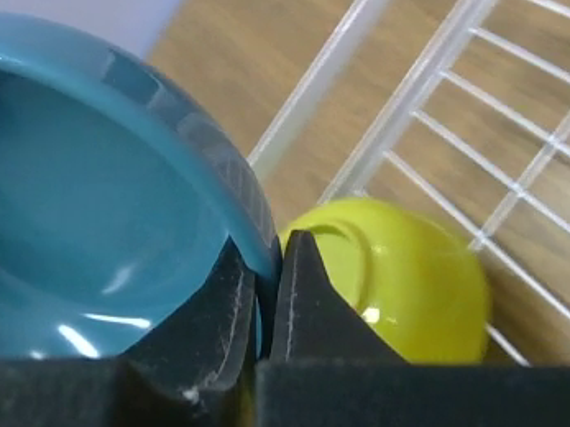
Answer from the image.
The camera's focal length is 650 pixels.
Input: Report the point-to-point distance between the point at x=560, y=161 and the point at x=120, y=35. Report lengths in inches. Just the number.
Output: 22.8
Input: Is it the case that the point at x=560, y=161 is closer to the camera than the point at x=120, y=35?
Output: yes
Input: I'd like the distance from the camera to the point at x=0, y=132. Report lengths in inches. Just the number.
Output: 5.8
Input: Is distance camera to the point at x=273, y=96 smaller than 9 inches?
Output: no
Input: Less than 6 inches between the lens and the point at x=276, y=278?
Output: yes
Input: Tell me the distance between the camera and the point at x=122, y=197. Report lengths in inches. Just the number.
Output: 6.2
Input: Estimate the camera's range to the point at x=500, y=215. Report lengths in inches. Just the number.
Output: 13.0
